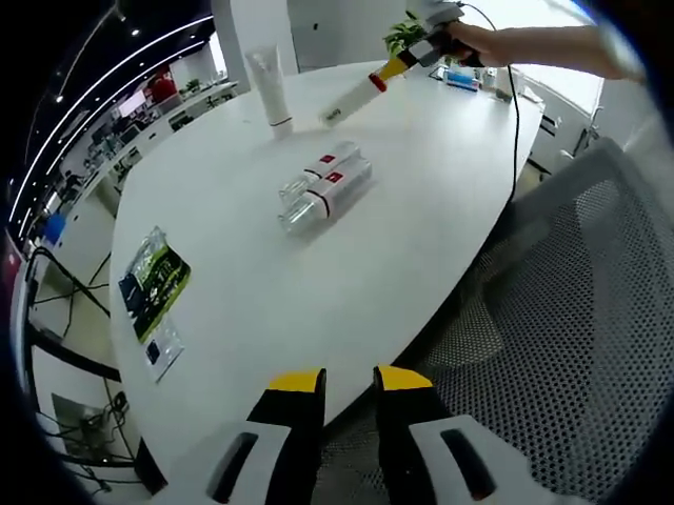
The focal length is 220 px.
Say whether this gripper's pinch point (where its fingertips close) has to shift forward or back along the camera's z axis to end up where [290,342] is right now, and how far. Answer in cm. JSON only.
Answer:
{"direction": "forward", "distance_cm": 3.8}

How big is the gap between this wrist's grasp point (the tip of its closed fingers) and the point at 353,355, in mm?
34

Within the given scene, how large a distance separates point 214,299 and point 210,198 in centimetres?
17.7

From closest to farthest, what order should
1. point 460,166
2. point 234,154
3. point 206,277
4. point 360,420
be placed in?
point 360,420 < point 206,277 < point 460,166 < point 234,154

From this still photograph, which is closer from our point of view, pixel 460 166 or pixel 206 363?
pixel 206 363

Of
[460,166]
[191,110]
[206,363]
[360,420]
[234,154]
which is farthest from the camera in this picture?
[191,110]

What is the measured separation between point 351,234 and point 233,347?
15.0 cm

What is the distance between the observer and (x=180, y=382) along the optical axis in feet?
0.471

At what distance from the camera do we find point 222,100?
2760mm

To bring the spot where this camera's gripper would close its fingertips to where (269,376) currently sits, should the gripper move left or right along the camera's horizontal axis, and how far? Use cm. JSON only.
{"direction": "left", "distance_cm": 5.8}

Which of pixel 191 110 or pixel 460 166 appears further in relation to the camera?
pixel 191 110

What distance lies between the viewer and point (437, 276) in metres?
0.180

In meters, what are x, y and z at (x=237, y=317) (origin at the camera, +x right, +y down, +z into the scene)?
(-0.097, 0.045, 0.176)

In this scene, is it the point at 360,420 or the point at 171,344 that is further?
the point at 171,344

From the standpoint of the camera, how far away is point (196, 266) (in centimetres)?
21.1

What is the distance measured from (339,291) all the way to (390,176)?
0.162 metres

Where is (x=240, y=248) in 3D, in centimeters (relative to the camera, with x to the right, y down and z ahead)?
(-11.3, -1.8, 21.6)

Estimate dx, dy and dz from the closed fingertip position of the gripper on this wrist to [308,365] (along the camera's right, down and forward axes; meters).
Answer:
(-0.027, 0.024, 0.028)

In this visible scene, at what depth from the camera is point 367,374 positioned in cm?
14.5

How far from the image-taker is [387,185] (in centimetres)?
24.5

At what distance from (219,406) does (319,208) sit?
202 millimetres

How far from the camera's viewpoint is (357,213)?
225 millimetres

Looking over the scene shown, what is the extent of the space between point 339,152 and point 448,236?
16.0 cm

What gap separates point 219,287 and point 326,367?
0.428ft

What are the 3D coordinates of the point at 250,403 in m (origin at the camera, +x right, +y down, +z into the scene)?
(-0.076, 0.107, 0.137)

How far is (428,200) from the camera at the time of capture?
22.8cm

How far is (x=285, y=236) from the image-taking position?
218 mm
